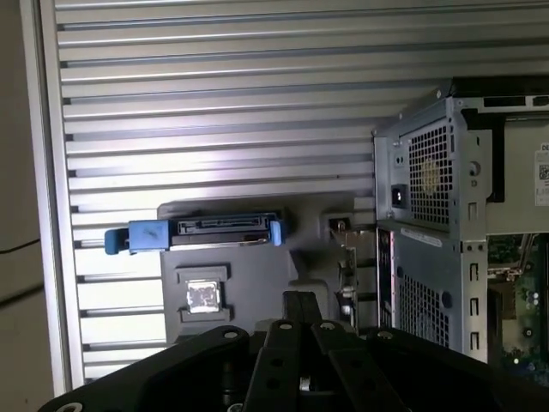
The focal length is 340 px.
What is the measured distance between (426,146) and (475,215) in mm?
92

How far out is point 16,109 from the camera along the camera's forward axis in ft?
3.758

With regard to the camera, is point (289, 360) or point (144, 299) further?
point (144, 299)

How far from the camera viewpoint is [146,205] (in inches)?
14.85

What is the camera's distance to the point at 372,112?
375 millimetres

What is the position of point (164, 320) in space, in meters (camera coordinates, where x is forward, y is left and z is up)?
(0.382, 0.126, -0.125)

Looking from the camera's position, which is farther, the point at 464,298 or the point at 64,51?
the point at 64,51

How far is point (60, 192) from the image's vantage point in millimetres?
375

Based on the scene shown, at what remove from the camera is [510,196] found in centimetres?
22.4

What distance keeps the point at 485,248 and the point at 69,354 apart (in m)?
0.433

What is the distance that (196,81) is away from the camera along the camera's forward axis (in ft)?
1.219

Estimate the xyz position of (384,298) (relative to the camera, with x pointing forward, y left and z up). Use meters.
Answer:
(0.355, -0.115, -0.093)

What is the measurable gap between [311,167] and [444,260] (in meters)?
0.184

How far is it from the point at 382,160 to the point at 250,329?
0.237 meters

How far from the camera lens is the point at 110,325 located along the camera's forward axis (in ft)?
1.255

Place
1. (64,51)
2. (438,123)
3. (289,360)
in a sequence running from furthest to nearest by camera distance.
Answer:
(64,51), (438,123), (289,360)

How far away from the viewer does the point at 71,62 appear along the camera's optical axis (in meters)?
0.371

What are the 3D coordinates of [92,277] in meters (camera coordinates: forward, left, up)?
(0.383, 0.208, -0.077)

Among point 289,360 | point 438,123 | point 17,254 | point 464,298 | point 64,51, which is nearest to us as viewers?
point 289,360

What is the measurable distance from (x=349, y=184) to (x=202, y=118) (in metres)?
0.179

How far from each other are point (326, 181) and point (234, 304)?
170 millimetres

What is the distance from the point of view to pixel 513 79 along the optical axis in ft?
0.691

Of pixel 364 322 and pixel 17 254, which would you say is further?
pixel 17 254
